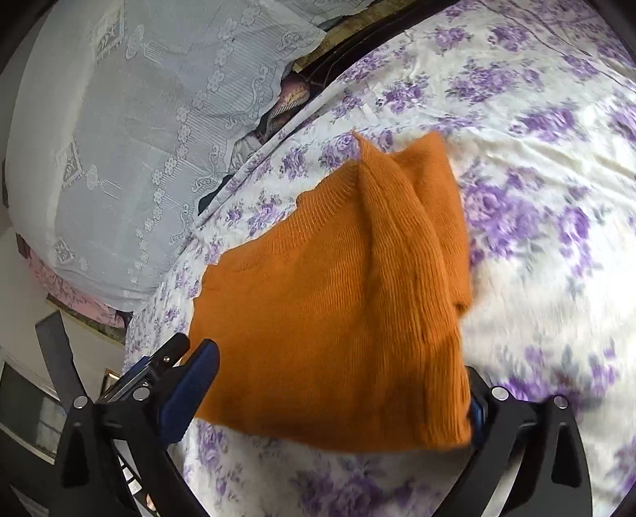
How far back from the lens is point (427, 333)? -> 7.6 centimeters
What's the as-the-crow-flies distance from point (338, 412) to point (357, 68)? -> 33.8 centimeters
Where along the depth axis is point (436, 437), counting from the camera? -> 5.9 centimeters
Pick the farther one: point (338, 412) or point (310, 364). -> Point (310, 364)
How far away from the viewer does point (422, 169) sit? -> 12.8 centimeters
